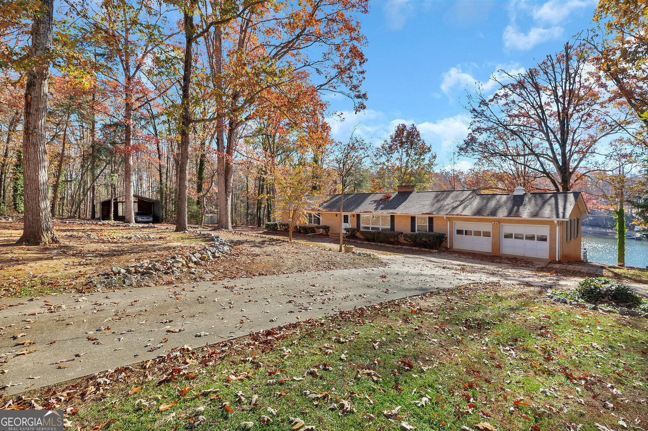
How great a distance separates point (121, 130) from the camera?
21.5m

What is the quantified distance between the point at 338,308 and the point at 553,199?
56.4ft

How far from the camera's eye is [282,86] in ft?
33.6

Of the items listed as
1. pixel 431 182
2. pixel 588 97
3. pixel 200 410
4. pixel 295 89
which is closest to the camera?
pixel 200 410

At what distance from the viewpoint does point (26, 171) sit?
725 centimetres

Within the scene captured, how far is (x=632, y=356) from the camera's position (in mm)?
3885

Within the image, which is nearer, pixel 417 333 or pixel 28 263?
pixel 417 333

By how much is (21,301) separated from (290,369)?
511 centimetres

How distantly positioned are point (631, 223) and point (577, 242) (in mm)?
2731

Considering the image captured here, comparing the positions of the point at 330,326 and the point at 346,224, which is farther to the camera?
the point at 346,224

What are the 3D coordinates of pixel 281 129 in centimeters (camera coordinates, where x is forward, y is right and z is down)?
(1658, -264, -526)

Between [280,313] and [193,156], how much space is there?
28642 millimetres

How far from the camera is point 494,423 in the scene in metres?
2.56

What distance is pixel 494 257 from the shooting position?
15719mm

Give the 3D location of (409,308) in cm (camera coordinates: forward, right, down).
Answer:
(557, 177, 193)

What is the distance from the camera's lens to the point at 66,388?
107 inches

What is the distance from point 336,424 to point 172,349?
2387mm

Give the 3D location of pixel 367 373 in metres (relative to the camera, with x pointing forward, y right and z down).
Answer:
(3.26, 0.52, 1.91)

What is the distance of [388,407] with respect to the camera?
2.69 metres

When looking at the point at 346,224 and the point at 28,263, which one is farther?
the point at 346,224

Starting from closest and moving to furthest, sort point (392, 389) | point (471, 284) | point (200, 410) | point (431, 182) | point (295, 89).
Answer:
point (200, 410), point (392, 389), point (471, 284), point (295, 89), point (431, 182)

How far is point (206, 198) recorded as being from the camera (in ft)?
93.4

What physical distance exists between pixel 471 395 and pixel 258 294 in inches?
172
